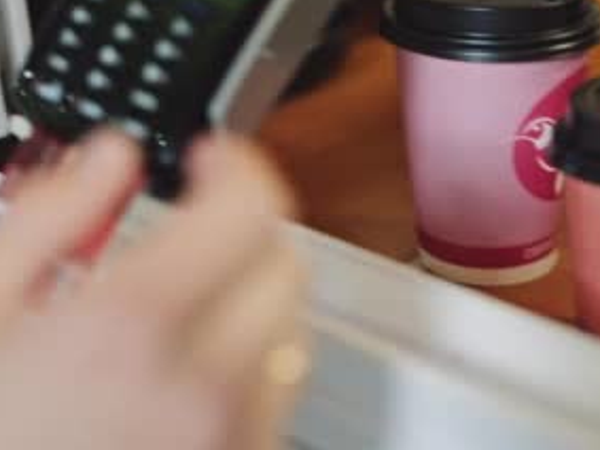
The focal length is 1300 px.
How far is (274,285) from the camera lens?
37 centimetres

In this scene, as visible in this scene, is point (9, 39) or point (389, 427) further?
point (9, 39)

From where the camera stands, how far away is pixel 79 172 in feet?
1.25

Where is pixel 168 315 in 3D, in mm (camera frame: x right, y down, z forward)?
(-34, 24, 342)

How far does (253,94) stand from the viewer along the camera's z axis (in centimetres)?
49

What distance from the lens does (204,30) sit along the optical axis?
1.61ft

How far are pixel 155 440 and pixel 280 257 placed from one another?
0.07m

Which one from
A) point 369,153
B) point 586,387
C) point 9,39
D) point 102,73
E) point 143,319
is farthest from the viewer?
point 369,153

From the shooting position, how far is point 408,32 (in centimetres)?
55

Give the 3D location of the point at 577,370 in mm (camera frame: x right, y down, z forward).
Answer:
(90, 47, 420)

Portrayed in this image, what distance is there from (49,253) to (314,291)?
140mm

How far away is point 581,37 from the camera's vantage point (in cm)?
54

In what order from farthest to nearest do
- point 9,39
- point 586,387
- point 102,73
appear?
point 9,39, point 102,73, point 586,387

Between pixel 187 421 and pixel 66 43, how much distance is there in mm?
252

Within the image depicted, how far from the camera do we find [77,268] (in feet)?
1.39

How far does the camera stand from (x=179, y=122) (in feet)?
1.59

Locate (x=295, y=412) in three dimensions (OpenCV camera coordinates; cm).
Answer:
(0, 7, 49)

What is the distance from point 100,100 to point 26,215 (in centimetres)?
15

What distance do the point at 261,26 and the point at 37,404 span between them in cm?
19

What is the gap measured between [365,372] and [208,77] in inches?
4.9

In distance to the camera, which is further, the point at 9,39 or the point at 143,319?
the point at 9,39

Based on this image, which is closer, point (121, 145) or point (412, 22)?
point (121, 145)

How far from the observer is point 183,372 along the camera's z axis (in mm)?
340
